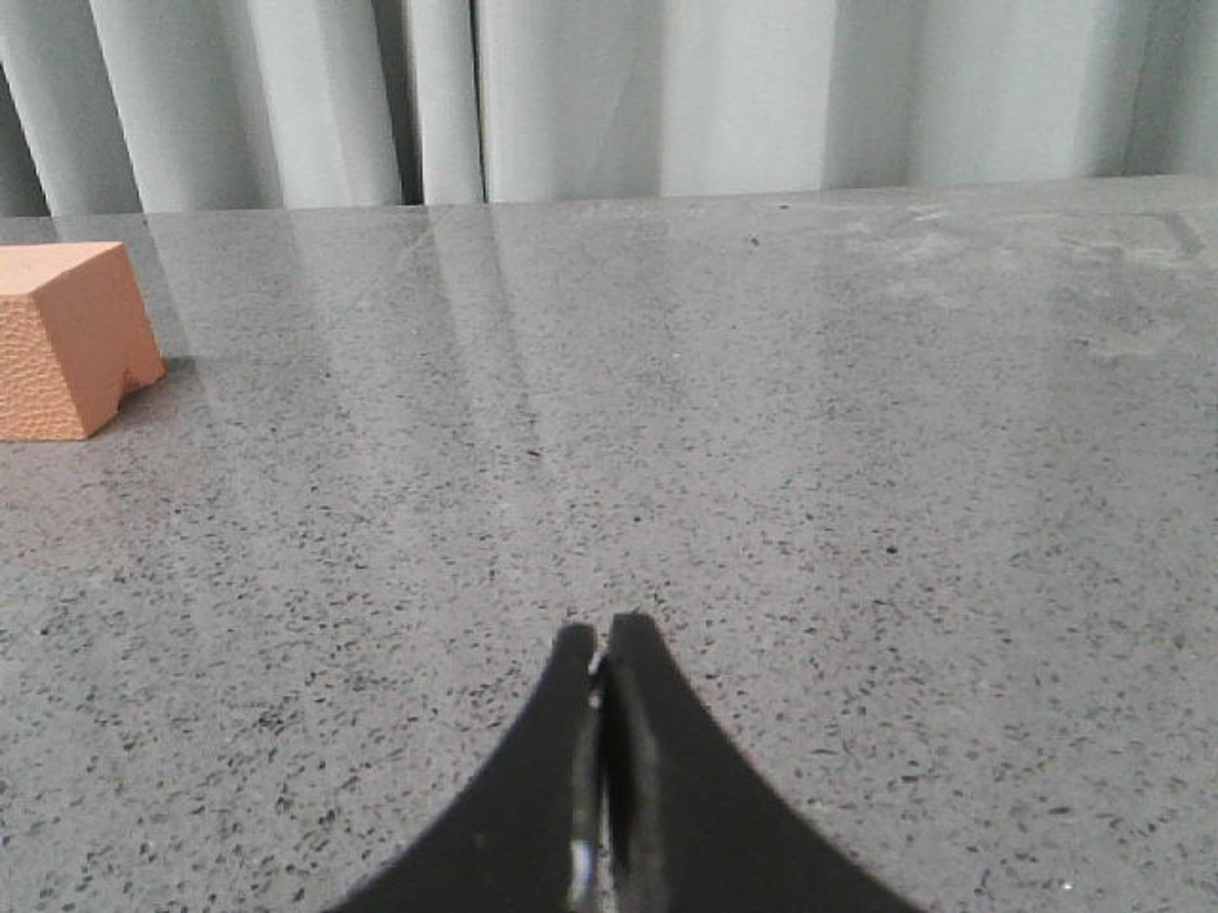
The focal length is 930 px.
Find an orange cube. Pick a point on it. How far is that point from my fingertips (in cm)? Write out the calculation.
Where the fingertips would meet: at (626, 691), depth ≈ 11.7 cm
Orange cube: at (78, 347), depth ≈ 35.5 cm
Forward = object depth − fingertip depth = 35.5 − 11.7 = 23.8 cm
Right of the fingertips ≈ -20.0 cm
Down from the fingertips ≈ -6.5 cm
Total distance = √(forward² + right² + down²) = √(23.8² + (-20.0)² + (-6.5)²) = 31.8 cm
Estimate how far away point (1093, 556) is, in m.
0.259
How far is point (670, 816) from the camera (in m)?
0.072
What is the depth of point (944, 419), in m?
0.333
